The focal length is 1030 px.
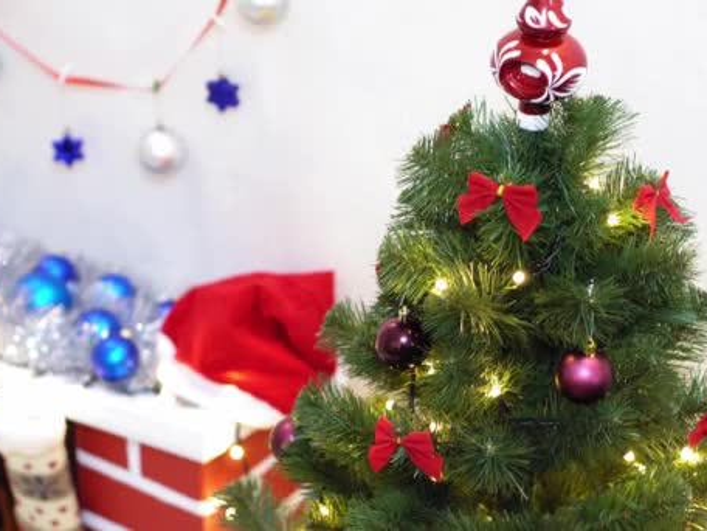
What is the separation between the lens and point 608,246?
987mm

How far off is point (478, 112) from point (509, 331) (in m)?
0.22

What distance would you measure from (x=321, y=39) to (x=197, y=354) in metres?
0.51

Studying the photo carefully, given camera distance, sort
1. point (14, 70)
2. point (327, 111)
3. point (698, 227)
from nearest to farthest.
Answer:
1. point (698, 227)
2. point (327, 111)
3. point (14, 70)

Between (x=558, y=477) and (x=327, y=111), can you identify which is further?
(x=327, y=111)

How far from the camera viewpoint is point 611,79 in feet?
4.39

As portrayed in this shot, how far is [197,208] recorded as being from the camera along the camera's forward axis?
1.77 meters

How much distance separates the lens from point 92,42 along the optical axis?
70.6 inches

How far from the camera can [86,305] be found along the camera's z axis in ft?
5.89

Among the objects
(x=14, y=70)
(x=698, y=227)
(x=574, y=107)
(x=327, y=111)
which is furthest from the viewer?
(x=14, y=70)

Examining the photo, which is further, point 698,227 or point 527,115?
point 698,227

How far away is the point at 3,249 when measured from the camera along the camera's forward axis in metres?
1.92

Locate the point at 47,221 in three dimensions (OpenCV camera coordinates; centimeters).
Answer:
(-58, -8, 198)

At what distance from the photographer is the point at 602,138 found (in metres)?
0.97

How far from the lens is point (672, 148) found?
1.32m

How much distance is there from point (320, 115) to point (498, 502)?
0.74m

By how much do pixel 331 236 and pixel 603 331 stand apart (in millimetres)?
734

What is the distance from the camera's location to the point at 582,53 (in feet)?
3.10

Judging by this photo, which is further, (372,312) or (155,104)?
(155,104)

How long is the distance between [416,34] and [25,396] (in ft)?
2.70

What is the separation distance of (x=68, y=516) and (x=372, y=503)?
874 millimetres

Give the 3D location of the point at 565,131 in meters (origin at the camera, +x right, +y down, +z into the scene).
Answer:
(0.20, -0.13, 0.97)

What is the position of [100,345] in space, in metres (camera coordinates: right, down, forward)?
(-0.40, 0.13, 1.65)
